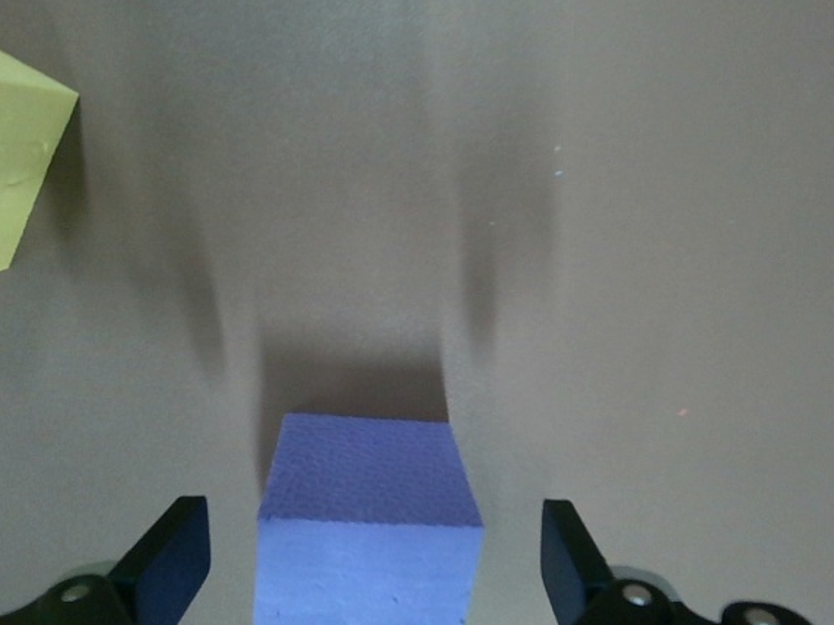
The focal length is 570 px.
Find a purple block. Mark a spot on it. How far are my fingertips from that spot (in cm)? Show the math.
Where the fingertips would meet: pixel (375, 531), depth ~ 16.4 cm
Purple block: pixel (371, 529), depth ~ 15.0 cm
Forward = object depth - fingertip depth = 15.0 - 16.4 = -1.4 cm
Right of the fingertips ~ 0.0 cm
Down from the fingertips ~ -0.6 cm
Distance = sqrt(forward**2 + right**2 + down**2) = sqrt((-1.4)**2 + 0.0**2 + (-0.6)**2) = 1.5 cm
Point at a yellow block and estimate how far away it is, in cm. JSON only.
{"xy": [5, 114], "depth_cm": 13.6}
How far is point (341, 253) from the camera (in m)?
0.187
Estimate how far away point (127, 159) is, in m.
0.173
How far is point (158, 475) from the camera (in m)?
0.204
